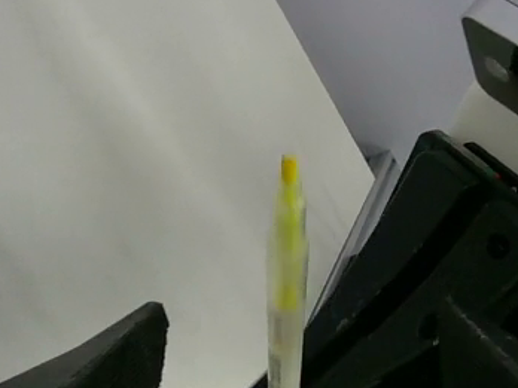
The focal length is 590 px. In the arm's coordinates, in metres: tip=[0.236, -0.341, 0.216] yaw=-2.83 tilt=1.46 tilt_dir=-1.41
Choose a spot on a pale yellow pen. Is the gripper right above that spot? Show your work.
Pale yellow pen: at (288, 263)
Going straight down, the gripper lands at: (295, 314)
Offset right in the image ≈ -0.018 m
Offset up in the image ≈ 0.004 m
Image right, in the arm's axes = (cos(yaw), sin(yaw)) = (cos(-2.83), sin(-2.83)) = (-0.952, -0.307)
Image up, in the arm's axes = (-sin(yaw), cos(yaw)) = (0.307, -0.952)
Move = offset right × image right + offset up × image up = -0.018 × (-0.952, -0.307) + 0.004 × (0.307, -0.952) = (0.018, 0.002) m
New position = tip + move = (0.236, -0.341) + (0.018, 0.002) = (0.254, -0.339) m
Length of the move = √(0.018² + 0.002²) = 0.018 m
Lined up (within 0.02 m)? 0.018 < 0.02, so yes
